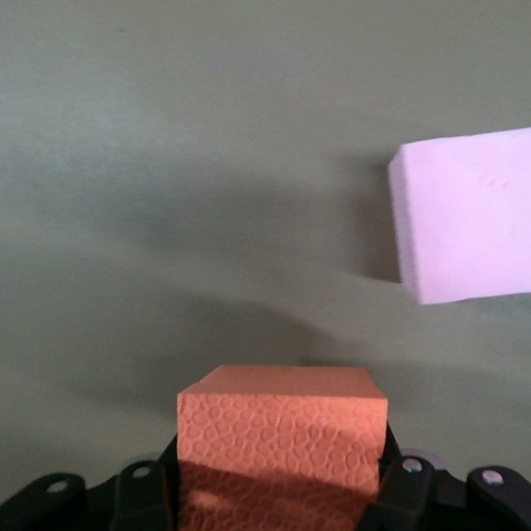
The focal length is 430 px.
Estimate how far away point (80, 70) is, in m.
0.221
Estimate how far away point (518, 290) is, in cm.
15.5
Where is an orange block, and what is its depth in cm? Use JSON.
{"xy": [281, 447], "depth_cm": 11.9}
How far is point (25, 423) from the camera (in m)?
0.242
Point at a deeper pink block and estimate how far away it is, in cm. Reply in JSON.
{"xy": [495, 210], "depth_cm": 15.2}
